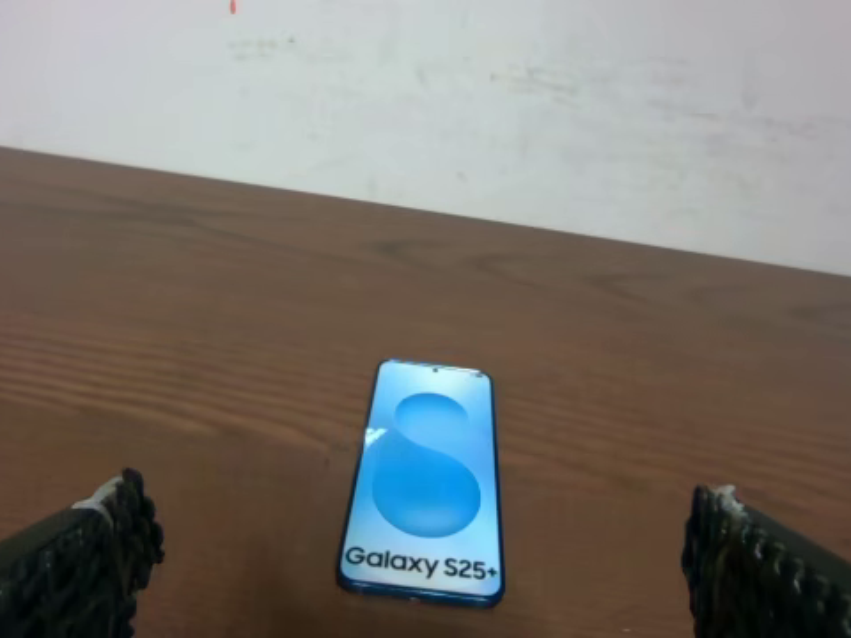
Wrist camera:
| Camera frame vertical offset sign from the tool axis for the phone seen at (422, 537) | down |
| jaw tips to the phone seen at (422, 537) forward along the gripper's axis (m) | 0.125 |
